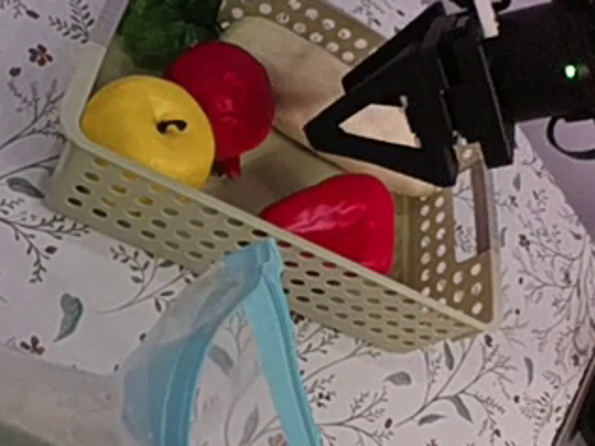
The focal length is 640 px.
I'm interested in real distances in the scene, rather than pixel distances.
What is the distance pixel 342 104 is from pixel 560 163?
570 mm

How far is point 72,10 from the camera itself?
41.3 cm

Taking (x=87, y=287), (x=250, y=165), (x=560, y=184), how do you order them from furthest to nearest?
(x=560, y=184), (x=250, y=165), (x=87, y=287)

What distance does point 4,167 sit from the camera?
334mm

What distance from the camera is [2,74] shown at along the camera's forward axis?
1.174 ft

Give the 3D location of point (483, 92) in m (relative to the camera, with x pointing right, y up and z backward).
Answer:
(0.085, 0.058, -0.279)

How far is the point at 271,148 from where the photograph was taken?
45.7 cm

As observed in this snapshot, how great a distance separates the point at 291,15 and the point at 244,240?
0.19m

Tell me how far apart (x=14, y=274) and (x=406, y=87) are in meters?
0.22

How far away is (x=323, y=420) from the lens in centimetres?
38.9

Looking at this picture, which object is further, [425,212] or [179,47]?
[425,212]

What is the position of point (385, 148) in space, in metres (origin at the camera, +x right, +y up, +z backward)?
(0.044, 0.036, -0.315)

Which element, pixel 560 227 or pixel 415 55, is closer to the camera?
pixel 415 55

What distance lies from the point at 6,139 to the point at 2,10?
0.10m

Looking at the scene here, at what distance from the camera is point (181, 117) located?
33.3 centimetres

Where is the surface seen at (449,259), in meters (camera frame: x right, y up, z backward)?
(0.111, -0.026, -0.460)

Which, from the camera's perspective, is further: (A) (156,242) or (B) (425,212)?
(B) (425,212)

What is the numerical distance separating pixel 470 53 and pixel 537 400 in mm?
371

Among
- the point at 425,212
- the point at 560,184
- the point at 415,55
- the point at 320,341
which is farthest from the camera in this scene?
the point at 560,184

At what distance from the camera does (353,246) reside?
379mm

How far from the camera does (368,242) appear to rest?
383 millimetres

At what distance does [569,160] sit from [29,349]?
693mm

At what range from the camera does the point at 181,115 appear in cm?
33.4
